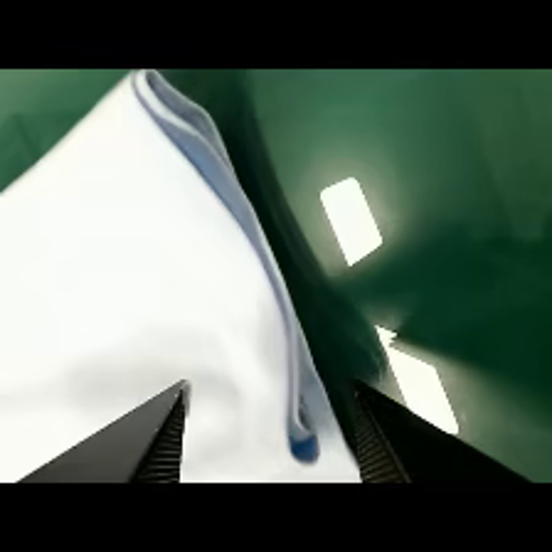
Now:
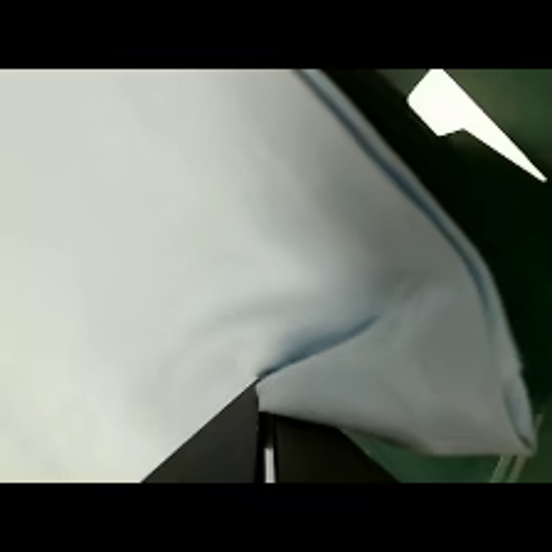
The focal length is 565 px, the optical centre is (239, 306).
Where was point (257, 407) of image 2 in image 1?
on the gripper
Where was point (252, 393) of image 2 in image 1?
on the gripper
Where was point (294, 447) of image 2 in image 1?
on the gripper
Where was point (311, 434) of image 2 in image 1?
on the gripper
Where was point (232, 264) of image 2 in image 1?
out of view
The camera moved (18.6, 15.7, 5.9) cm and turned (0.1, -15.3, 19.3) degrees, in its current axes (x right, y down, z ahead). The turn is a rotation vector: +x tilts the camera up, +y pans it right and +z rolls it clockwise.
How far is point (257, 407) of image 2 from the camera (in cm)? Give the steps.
Same point in image 1: it moves with the camera, so can't triangulate
Estimated depth ≈ 14.3 cm
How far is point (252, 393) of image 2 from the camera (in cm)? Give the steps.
Same point in image 1: it moves with the camera, so can't triangulate
Estimated depth ≈ 15.3 cm
